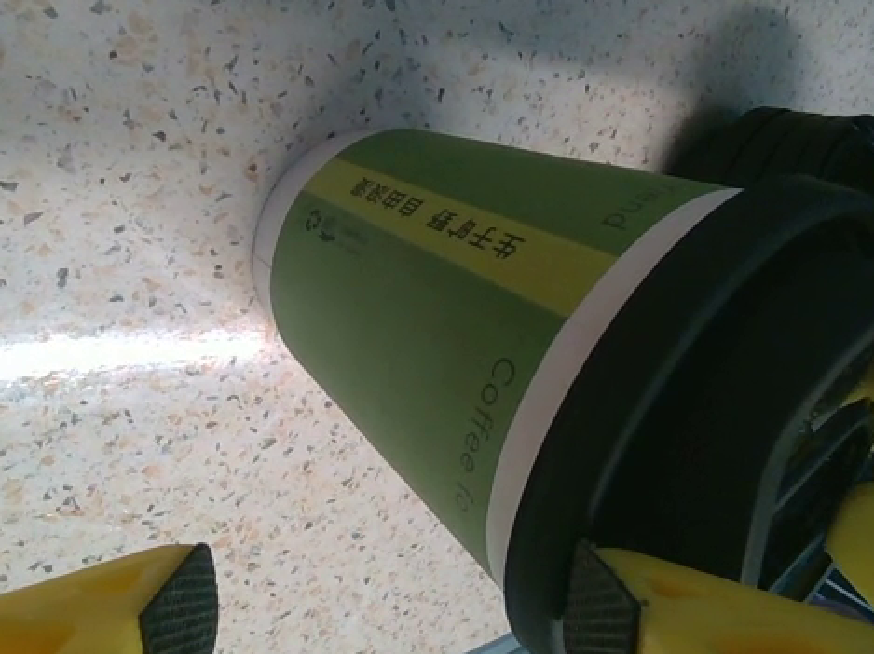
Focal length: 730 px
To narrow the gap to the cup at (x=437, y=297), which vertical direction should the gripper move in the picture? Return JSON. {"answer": "up"}
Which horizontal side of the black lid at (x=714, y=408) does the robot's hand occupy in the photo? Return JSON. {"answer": "left"}
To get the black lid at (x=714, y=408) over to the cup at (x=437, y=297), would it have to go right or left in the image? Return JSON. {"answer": "left"}
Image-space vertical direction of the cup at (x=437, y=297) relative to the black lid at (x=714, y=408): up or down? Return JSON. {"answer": "up"}
